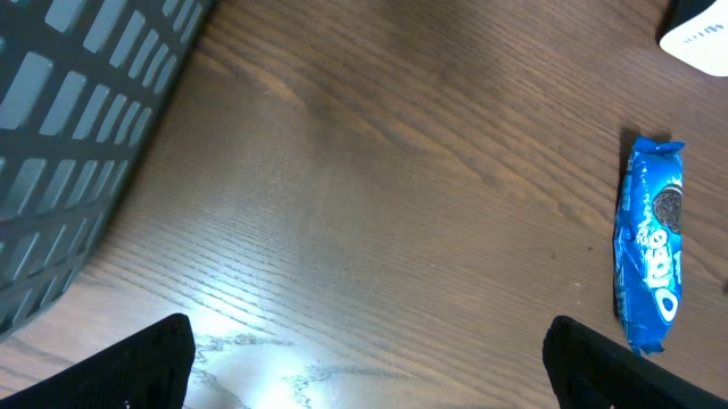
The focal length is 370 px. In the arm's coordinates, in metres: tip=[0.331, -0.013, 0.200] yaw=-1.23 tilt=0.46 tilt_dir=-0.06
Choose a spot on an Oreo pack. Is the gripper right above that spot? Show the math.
Oreo pack: at (648, 220)
Where the gripper would land: (316, 238)
Gap right in the picture ≈ 0.299 m
Gap up in the picture ≈ 0.014 m
Picture right, in the arm's axes = (cos(yaw), sin(yaw)) = (cos(-1.23), sin(-1.23)) = (0.334, -0.942)
Picture up, in the arm's axes = (-sin(yaw), cos(yaw)) = (0.942, 0.334)
Move = gap right × picture right + gap up × picture up = 0.299 × (0.334, -0.942) + 0.014 × (0.942, 0.334) = (0.113, -0.277) m
New position = tip + move = (0.331, -0.013) + (0.113, -0.277) = (0.444, -0.290) m
Length of the move = √(0.113² + (-0.277)²) = 0.299 m
Lined up (within 0.02 m)? 0.299 ≥ 0.02, so no
